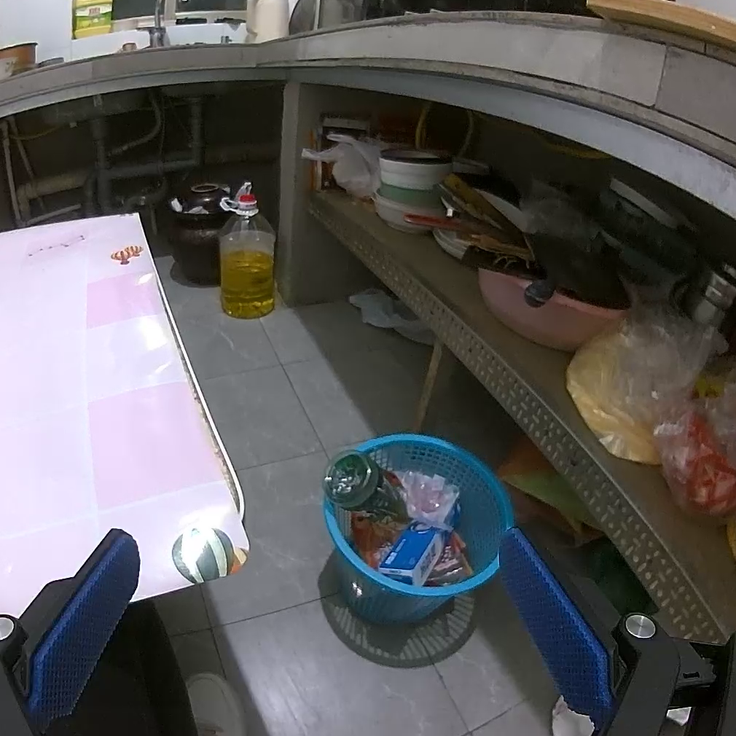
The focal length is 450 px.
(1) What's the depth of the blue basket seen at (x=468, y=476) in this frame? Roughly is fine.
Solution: The depth is 59 cm.
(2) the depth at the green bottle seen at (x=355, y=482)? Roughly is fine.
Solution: It's about 51 cm away.
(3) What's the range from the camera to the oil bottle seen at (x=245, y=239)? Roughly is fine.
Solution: Depth: 109 cm.
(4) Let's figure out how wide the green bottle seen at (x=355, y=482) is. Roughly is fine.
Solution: Something like 6 cm.
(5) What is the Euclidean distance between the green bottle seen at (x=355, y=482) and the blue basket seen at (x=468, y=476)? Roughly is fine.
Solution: It comes to 18 cm.
